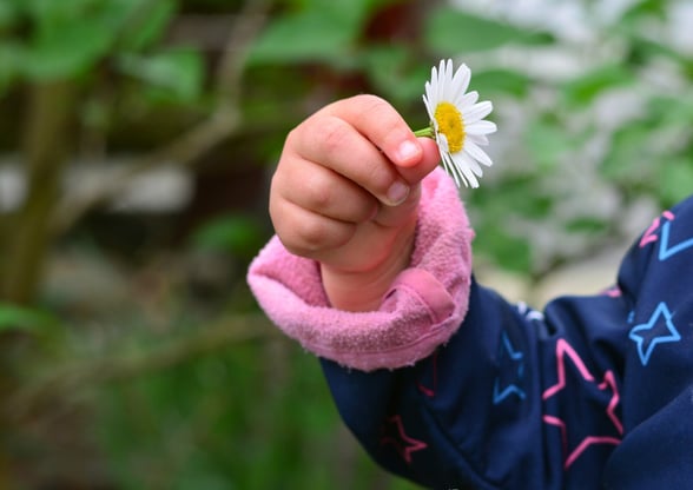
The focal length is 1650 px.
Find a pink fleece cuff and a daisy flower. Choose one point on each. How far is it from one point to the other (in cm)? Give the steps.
Pink fleece cuff: at (398, 310), depth ≈ 66.2 cm
Daisy flower: at (457, 123), depth ≈ 55.5 cm
Difference across the image ≈ 6.9 cm
Depth difference = 66.2 - 55.5 = 10.7 cm
Straight-line distance = sqrt(difference across the image^2 + depth difference^2) = sqrt(6.9^2 + 10.7^2) = 12.7 cm
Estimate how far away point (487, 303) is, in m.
0.716
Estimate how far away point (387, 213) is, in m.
0.646
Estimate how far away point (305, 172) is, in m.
0.613
